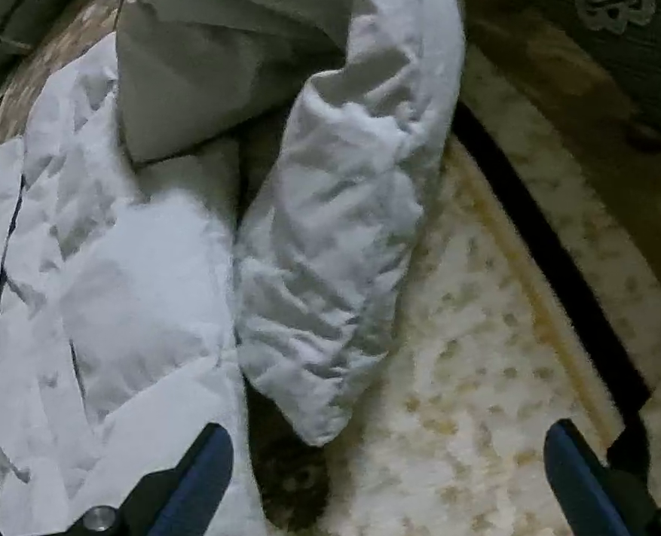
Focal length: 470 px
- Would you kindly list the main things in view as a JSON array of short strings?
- ["white padded jacket", "beige patterned fabric surface with a black stripe", "two dark blue and black gripper fingers"]
- Is the spot at x=559, y=19 farther from the camera than the spot at x=183, y=199, or is it the other way around?
- the spot at x=183, y=199
- Depth estimate for the spot at x=110, y=526, please. Use centimeters.
- 6.9 cm
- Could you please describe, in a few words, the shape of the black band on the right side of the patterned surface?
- Long, narrow diagonal strip
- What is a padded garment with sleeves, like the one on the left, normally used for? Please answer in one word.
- Warmth
- Looking at this photo, what's the depth of the spot at x=460, y=405 in centimeters?
- 20.2 cm
- Please determine whether the spot at x=488, y=68 is closer to the camera than the spot at x=573, y=30.
- no
